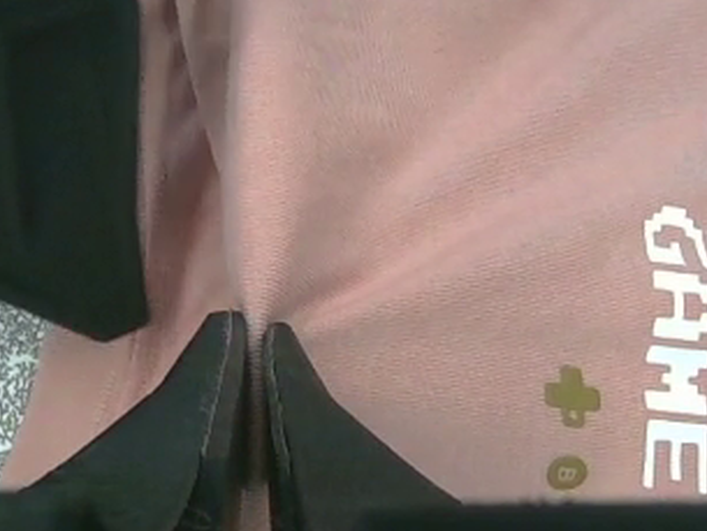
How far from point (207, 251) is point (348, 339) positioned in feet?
0.149

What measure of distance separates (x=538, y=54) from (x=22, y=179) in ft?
0.374

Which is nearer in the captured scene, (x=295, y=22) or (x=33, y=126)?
(x=33, y=126)

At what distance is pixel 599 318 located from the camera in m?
0.181

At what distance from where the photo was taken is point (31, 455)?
21.7cm

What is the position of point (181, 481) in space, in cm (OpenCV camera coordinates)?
(-1.6, 1.9, 8.1)

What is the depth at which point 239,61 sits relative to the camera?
18.1cm

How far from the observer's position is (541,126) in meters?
0.194

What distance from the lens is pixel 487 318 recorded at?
0.176m

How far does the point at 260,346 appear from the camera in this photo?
0.133 metres

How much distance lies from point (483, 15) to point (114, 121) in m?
0.090

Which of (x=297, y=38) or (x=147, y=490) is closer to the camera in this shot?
(x=147, y=490)

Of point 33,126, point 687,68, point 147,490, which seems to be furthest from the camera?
point 687,68

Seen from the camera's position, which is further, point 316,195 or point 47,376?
point 47,376

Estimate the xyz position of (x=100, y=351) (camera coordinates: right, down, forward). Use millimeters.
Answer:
(-59, 20, 210)

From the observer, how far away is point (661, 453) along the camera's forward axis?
0.589 feet

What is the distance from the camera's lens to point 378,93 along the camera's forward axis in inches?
7.48

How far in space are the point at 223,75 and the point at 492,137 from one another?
0.191 feet

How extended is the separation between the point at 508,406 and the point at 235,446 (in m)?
0.093

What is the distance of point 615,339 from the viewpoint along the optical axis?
181mm

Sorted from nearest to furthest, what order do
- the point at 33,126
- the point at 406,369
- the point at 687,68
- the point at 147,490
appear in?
1. the point at 147,490
2. the point at 33,126
3. the point at 406,369
4. the point at 687,68

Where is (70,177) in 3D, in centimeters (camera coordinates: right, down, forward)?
(-5.1, -1.6, 16.0)

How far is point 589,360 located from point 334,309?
0.050 m
